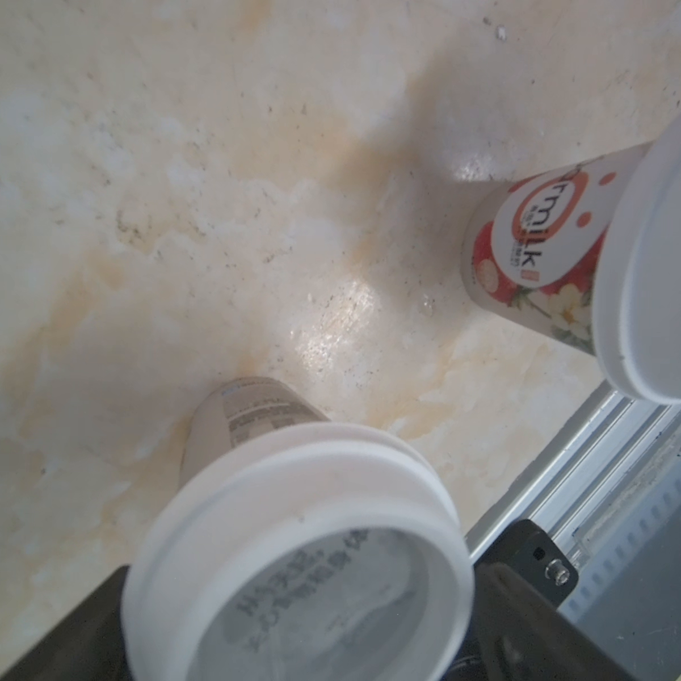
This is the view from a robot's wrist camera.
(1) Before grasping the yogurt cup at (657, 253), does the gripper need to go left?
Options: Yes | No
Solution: No
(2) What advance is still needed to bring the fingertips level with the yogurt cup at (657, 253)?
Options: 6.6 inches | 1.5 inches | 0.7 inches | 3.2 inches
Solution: 0.7 inches
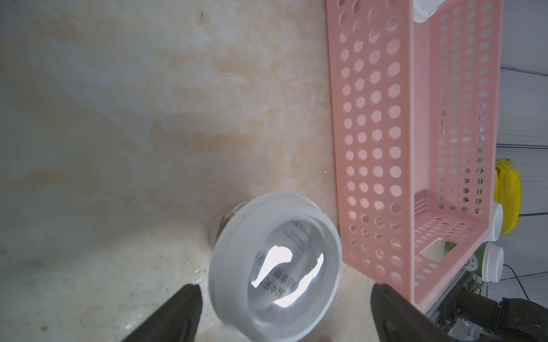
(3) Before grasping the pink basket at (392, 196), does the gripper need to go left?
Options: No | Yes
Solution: No
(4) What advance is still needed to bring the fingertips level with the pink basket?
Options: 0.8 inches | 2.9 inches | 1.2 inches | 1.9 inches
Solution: 2.9 inches
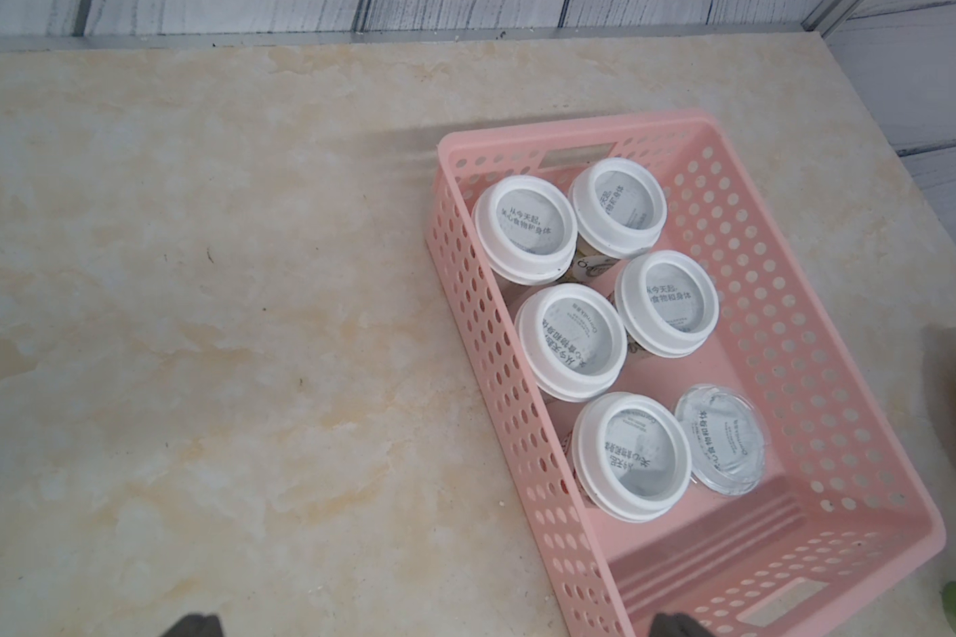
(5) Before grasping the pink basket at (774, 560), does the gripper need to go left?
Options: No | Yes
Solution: No
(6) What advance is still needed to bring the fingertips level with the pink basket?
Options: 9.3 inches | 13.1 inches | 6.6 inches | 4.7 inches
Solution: 6.6 inches
